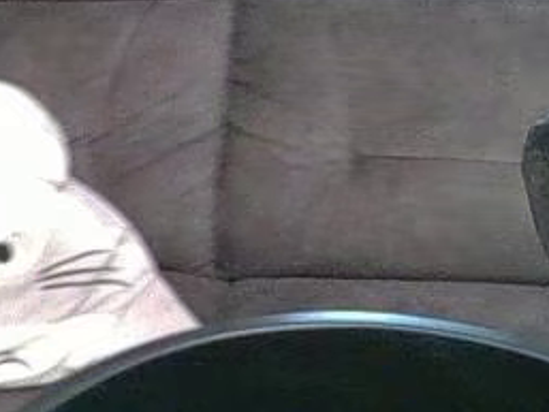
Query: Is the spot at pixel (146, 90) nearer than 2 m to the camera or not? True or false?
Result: True
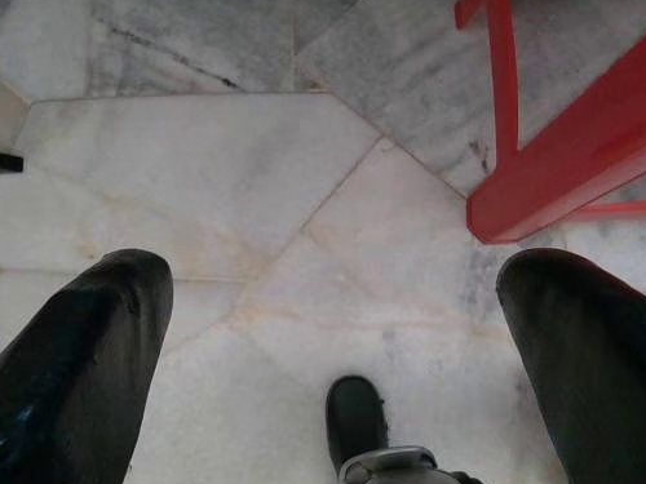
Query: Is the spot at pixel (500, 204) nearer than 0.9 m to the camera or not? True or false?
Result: True
